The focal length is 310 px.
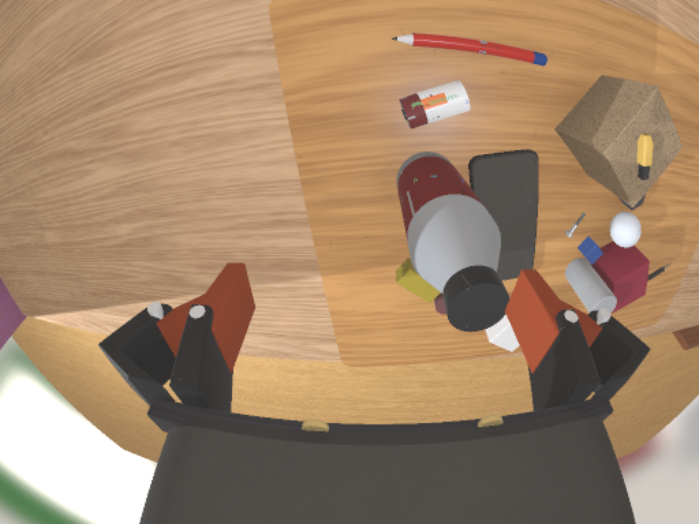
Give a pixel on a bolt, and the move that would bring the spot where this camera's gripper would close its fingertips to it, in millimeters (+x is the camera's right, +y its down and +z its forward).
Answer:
(574, 227), offset (225, -47, 163)

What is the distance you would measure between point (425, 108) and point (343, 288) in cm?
20.6

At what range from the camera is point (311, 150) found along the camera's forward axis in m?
0.255

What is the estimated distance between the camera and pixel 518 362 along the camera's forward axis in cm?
140.2

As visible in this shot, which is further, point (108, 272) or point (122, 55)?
point (108, 272)

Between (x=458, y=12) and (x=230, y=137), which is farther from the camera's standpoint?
(x=230, y=137)

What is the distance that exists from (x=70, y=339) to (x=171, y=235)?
255.1cm

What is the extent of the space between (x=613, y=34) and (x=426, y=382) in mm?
1614

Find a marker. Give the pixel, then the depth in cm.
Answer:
[473,47], 18.4 cm

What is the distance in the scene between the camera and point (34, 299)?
0.436 m

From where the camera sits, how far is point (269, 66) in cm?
21.4

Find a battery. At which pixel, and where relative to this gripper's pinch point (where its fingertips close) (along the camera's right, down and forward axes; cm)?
(434, 104), offset (5.0, -12.6, 9.9)

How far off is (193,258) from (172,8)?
27.1 cm

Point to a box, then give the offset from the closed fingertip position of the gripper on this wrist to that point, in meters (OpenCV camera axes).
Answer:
[617, 133], offset (0.180, -0.103, 0.046)

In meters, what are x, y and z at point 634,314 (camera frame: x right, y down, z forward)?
(0.453, 0.084, 0.341)

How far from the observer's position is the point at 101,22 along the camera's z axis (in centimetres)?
17.3

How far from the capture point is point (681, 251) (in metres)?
0.269

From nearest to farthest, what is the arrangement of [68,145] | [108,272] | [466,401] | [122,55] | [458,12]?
1. [458,12]
2. [122,55]
3. [68,145]
4. [108,272]
5. [466,401]

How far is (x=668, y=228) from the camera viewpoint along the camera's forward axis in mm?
254

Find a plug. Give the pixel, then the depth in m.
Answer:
[645,156], 0.143 m

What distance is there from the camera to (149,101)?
22.8cm

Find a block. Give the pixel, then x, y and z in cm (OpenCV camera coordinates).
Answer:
(415, 283), at (6.6, 2.1, 30.3)

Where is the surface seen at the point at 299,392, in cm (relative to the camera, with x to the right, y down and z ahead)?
(-28.4, 74.3, 164.7)
